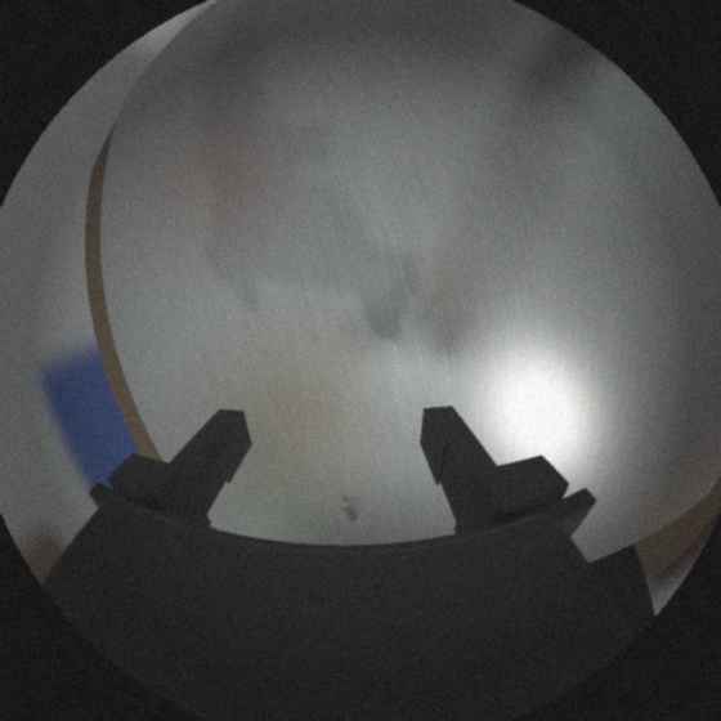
Prompt: The bolt at (350, 516) is how far from the surface at (223, 273) (mm)?
Response: 233

Prompt: Assess if the bolt at (350, 516) is at a larger distance from the camera than the surface at (272, 254). Reply YES or NO.
Response: YES

Prompt: Do you think the surface at (191, 334) or the surface at (192, 229) is closer to the camera?
Response: surface at (192, 229)

Prompt: Let me check the distance from the surface at (350, 180) to the surface at (523, 186). I need it in mm.
Response: 97

Prompt: Distance of the surface at (381, 331) from the lens (mm)?
Response: 137

Prompt: Please tell me the depth of the surface at (223, 273) as seen from the camera. I need it in mm.
Response: 160

Prompt: Estimate depth: the surface at (350, 180). I need it in mm.
Response: 113

